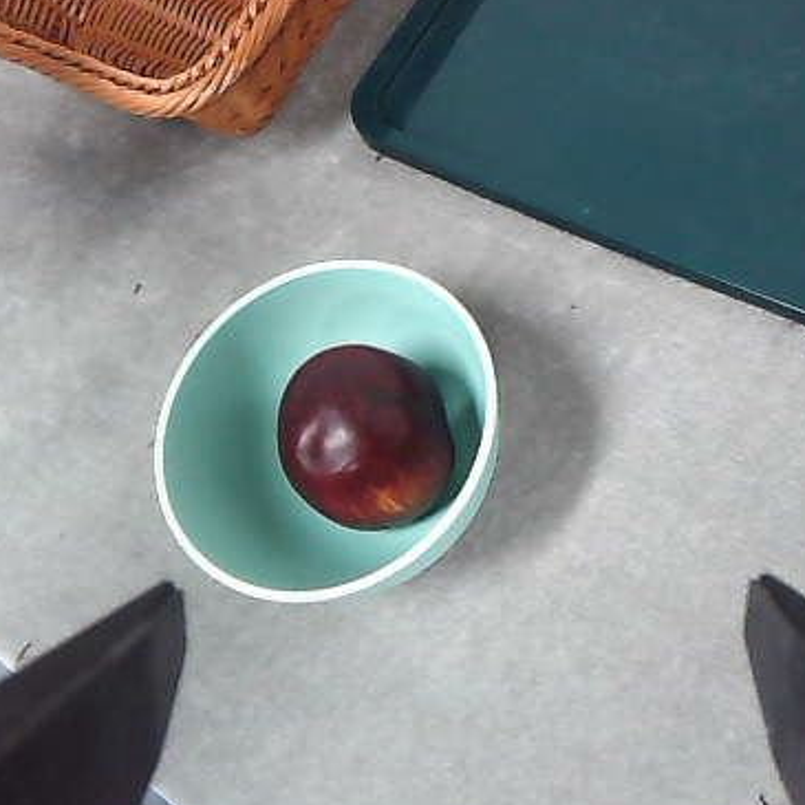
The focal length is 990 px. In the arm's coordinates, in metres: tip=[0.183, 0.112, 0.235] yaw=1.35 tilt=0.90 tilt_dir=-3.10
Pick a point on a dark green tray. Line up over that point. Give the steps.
Dark green tray: at (733, 89)
Spot straight below the gripper: (680, 788)
Error right in the picture ~ 0.045 m
Error up in the picture ~ 0.256 m
Picture right, in the arm's axes = (cos(yaw), sin(yaw)) = (cos(1.35), sin(1.35)) = (0.219, 0.976)
Picture up, in the arm's axes = (-sin(yaw), cos(yaw)) = (-0.976, 0.219)
Move = error right * picture right + error up * picture up = 0.045 * (0.219, 0.976) + 0.256 * (-0.976, 0.219) = (-0.240, 0.100) m
New position = tip + move = (0.183, 0.112) + (-0.240, 0.100) = (-0.057, 0.212) m
Length of the move = sqrt((-0.240)**2 + 0.100**2) = 0.260 m
Lined up before the move (within 0.02 m)? 0.260 >= 0.02, so no
